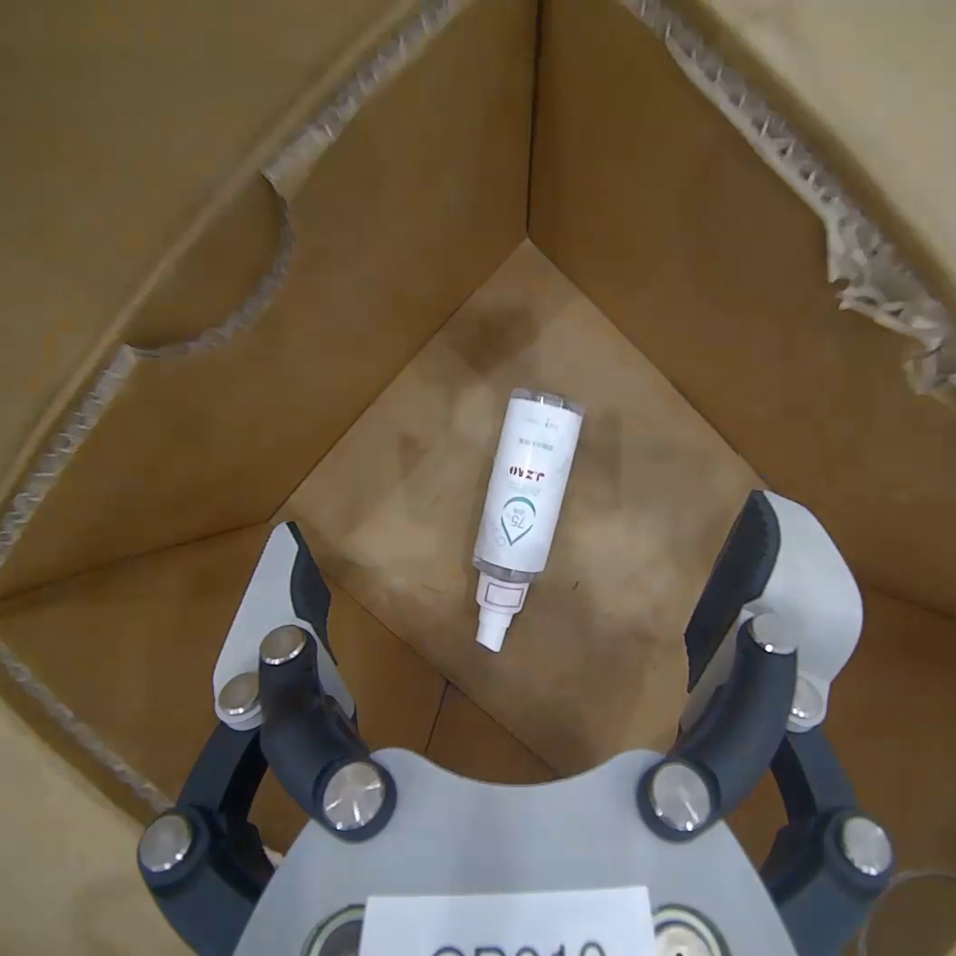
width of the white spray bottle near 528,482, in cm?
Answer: 3.8 cm.
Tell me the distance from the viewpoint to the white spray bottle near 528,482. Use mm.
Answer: 218 mm.
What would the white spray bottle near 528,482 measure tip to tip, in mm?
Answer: 137 mm.
